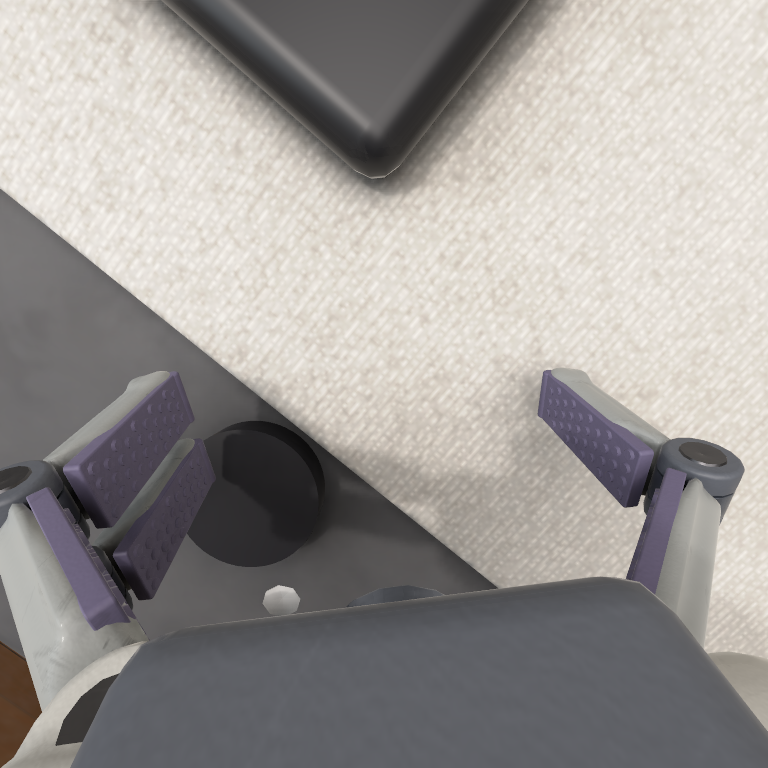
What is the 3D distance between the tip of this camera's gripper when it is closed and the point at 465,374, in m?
0.043

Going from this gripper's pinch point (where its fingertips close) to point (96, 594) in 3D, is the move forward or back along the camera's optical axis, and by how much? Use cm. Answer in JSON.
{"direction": "back", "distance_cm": 8.1}

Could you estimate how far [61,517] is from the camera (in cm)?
6.5

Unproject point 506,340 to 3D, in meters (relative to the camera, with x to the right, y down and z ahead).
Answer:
(0.048, -0.017, 0.148)

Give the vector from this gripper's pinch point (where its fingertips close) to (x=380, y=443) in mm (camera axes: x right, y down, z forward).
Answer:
(3, 15, 23)

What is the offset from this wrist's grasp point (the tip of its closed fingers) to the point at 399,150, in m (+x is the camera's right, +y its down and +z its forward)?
(0.009, -0.085, -0.011)

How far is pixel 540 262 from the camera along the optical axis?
0.470 ft

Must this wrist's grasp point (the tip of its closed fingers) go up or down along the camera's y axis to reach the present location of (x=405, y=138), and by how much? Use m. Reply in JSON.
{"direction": "up", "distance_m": 0.088}

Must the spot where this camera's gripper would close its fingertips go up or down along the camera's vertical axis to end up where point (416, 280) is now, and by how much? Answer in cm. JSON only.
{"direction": "up", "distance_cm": 4.9}

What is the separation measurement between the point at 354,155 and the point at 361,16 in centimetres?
3.6

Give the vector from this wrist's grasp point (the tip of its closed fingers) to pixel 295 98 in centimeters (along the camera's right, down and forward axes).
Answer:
(-2.4, -10.0, -1.4)

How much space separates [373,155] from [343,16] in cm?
3.8

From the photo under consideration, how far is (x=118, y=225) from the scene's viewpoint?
145 millimetres

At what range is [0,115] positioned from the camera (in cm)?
14.0

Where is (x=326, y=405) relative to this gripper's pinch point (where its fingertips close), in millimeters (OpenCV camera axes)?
(-19, 0, 21)

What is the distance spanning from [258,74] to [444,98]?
60 millimetres

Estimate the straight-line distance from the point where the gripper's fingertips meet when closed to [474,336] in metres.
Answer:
0.051

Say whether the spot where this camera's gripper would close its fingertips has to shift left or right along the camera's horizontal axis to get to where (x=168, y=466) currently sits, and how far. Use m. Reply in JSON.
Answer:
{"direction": "left", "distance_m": 0.063}

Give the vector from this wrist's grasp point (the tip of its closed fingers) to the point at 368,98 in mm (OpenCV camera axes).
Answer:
(-1, -96, -19)

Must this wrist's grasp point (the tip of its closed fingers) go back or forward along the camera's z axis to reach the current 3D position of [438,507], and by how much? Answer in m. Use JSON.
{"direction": "forward", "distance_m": 0.026}
